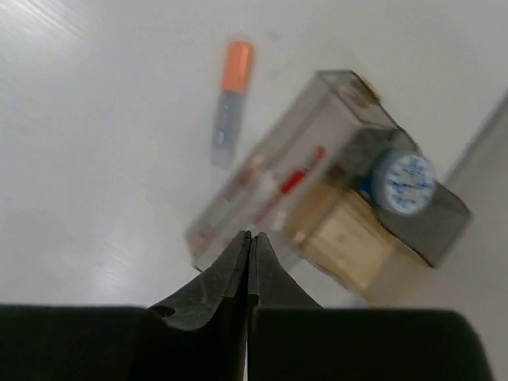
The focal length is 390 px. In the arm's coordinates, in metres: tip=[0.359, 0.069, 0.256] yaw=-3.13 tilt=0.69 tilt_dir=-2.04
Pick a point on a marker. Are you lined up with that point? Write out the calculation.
Marker: pixel (239, 50)
Going straight down, the gripper lands at: (171, 144)
Gap right in the picture ≈ 0.066 m
Gap up in the picture ≈ 0.085 m
Picture right, in the arm's axes = (cos(yaw), sin(yaw)) = (cos(-3.13), sin(-3.13)) = (-1.000, -0.012)
Picture up, in the arm's axes = (-sin(yaw), cos(yaw)) = (0.012, -1.000)
Move = gap right × picture right + gap up × picture up = 0.066 × (-1.000, -0.012) + 0.085 × (0.012, -1.000) = (-0.065, -0.086) m
Target = tip + move = (0.359, 0.069) + (-0.065, -0.086) = (0.294, -0.017) m
Distance to move = √((-0.065)² + (-0.086)²) = 0.108 m
Lined up (within 0.02 m)? 0.108 ≥ 0.02, so no
